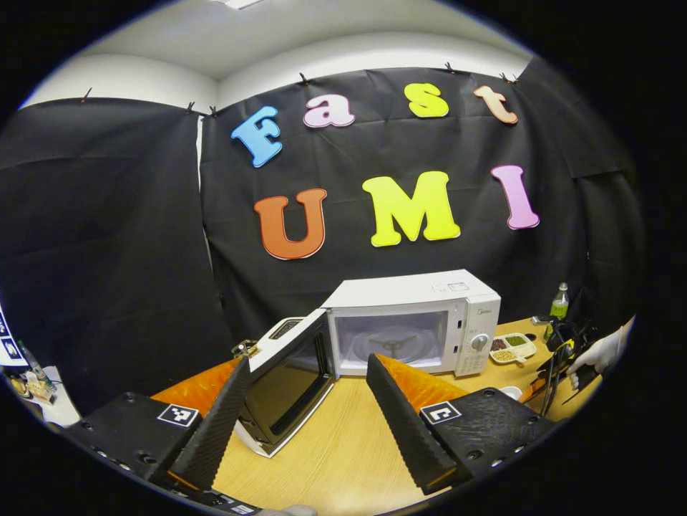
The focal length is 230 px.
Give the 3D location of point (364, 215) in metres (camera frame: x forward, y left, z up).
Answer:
(0.825, -0.080, 0.177)

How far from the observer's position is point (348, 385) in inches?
19.10

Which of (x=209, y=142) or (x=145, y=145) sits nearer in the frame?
(x=145, y=145)

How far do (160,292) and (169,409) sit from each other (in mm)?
864

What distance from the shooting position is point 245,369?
0.119 meters

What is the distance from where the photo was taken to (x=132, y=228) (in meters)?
0.570

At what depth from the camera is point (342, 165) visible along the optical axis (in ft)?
2.700

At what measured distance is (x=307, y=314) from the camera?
848 millimetres

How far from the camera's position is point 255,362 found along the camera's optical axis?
0.882 feet

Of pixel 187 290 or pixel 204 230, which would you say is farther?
pixel 204 230

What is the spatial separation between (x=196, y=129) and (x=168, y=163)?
11.50 inches

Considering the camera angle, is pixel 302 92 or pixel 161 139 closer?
pixel 161 139

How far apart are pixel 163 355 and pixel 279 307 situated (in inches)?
21.60

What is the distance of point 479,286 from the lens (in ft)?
1.499

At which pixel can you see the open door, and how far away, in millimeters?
(287, 380), 333 millimeters

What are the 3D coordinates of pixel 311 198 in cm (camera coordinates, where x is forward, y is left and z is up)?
(84.2, 11.7, 26.0)

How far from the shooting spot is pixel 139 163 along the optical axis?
57.0cm

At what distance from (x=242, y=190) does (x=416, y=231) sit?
72.9cm
